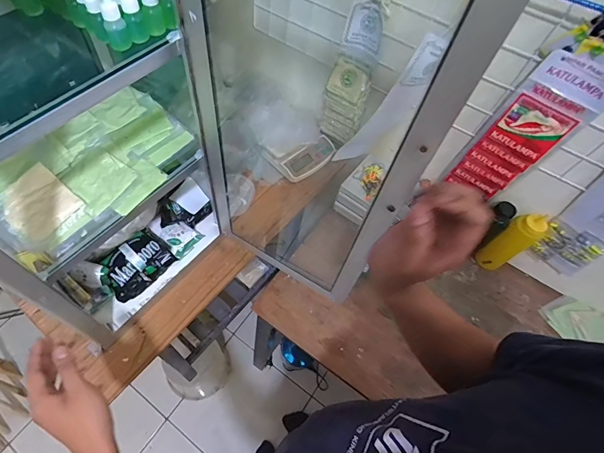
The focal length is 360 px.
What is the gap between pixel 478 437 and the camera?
0.262 m

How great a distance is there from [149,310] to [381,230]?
482 mm

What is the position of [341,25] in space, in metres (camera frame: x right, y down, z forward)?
(0.074, -0.401, 0.723)

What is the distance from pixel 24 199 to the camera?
1.520 ft

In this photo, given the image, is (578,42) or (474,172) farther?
(474,172)

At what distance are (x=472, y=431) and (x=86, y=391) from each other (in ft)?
1.297

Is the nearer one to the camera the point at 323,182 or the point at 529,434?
the point at 529,434

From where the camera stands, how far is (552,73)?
0.598 meters

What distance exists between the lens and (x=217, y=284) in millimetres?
744

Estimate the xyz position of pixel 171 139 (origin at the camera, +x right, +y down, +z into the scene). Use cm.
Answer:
(-22.5, -14.9, 58.5)

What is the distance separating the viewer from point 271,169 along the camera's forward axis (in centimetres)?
88.3

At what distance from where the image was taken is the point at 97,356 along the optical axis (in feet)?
2.067

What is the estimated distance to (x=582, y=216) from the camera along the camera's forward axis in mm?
740

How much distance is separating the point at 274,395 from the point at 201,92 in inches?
49.50

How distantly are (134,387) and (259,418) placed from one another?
49.1 cm

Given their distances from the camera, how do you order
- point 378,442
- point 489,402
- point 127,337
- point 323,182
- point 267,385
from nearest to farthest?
point 489,402 < point 378,442 < point 127,337 < point 323,182 < point 267,385

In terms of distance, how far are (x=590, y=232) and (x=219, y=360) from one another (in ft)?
3.783

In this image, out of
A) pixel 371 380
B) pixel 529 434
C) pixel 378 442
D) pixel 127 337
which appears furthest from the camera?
pixel 371 380

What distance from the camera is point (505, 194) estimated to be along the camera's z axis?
79.7 centimetres

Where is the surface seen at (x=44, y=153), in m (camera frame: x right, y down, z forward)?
(-0.388, -0.110, 0.495)

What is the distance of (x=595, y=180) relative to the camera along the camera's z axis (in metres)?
0.693

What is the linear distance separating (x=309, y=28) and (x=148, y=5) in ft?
1.567

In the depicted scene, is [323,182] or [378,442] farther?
[323,182]
